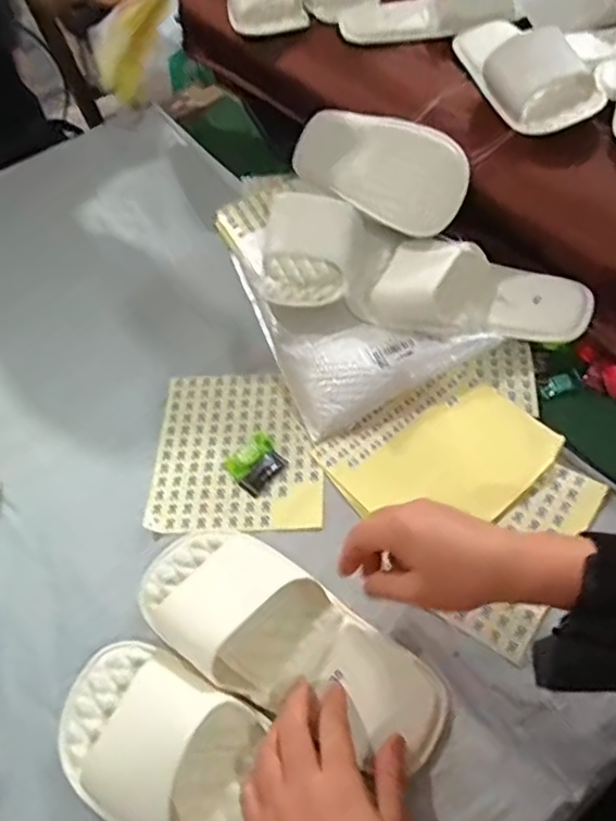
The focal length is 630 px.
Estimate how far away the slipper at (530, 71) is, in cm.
68.0
